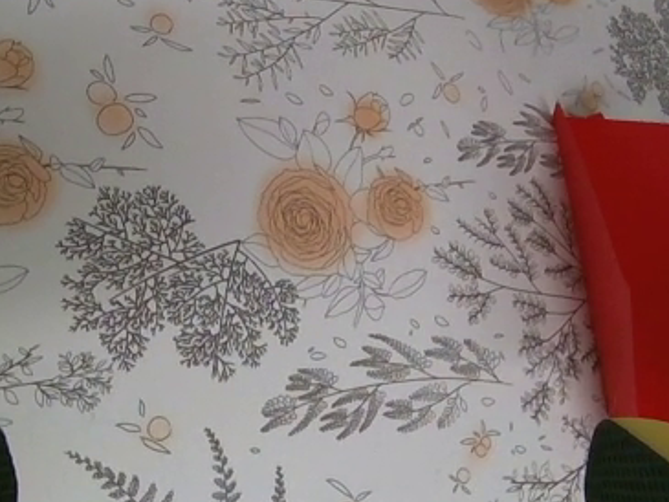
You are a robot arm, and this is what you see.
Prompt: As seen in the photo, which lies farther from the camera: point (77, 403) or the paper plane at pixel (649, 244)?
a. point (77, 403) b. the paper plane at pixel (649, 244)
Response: b

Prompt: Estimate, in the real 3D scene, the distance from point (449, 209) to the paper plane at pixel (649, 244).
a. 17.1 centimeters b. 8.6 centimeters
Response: b

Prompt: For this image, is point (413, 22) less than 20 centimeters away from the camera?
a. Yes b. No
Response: b

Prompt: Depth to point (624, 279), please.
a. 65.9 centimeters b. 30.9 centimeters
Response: b

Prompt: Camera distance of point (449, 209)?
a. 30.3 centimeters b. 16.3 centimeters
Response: a

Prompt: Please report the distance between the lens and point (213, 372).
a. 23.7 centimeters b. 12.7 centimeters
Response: a

